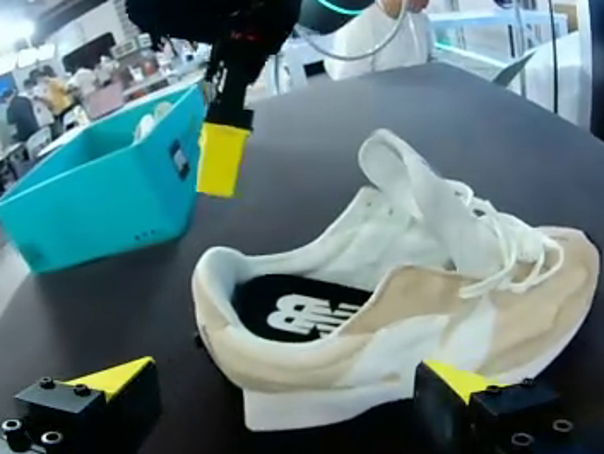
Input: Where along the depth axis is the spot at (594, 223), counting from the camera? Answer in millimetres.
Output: 289 millimetres
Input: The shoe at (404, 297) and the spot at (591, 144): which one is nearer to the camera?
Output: the shoe at (404, 297)
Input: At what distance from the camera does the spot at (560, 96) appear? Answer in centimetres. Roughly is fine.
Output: 153 centimetres
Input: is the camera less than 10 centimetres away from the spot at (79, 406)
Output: yes
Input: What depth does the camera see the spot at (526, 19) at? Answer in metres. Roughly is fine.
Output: 1.81 metres
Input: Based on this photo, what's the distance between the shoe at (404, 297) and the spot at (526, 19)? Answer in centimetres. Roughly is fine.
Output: 263 centimetres
